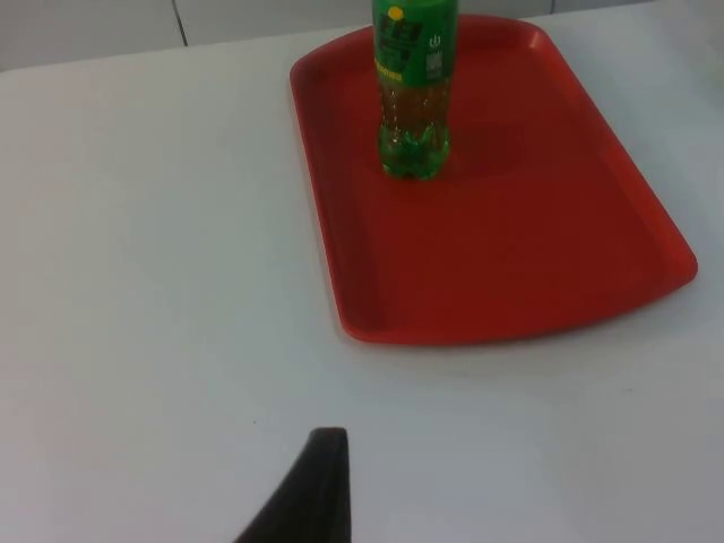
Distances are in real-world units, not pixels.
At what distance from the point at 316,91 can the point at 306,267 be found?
21.6cm

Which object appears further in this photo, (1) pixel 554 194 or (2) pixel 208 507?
(1) pixel 554 194

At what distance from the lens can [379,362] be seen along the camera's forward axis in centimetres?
46.6

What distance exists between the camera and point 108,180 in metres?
0.594

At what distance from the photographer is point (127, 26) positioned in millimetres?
697

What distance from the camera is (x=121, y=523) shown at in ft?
1.325

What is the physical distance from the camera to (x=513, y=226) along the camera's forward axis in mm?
536

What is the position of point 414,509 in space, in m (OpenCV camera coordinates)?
(0.028, 0.130, 0.401)

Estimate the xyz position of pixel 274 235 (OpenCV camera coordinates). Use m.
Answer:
(-0.072, -0.038, 0.544)

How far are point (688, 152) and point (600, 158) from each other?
0.076 meters

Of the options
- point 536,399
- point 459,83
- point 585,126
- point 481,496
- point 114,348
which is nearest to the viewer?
point 481,496

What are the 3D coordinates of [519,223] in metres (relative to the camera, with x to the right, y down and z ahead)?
(0.119, -0.047, 0.538)

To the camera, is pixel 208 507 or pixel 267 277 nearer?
pixel 208 507

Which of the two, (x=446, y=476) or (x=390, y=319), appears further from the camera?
(x=390, y=319)

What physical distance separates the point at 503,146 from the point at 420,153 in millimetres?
87

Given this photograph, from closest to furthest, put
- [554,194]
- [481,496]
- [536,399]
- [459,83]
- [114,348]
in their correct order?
1. [481,496]
2. [536,399]
3. [114,348]
4. [554,194]
5. [459,83]

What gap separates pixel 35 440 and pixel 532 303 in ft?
1.110

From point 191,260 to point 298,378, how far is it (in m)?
0.138

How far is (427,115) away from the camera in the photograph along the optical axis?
52.9 centimetres

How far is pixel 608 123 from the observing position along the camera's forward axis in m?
0.594

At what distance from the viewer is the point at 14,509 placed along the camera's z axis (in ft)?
1.350

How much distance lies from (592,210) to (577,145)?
0.079 metres

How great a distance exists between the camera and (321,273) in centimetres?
51.7
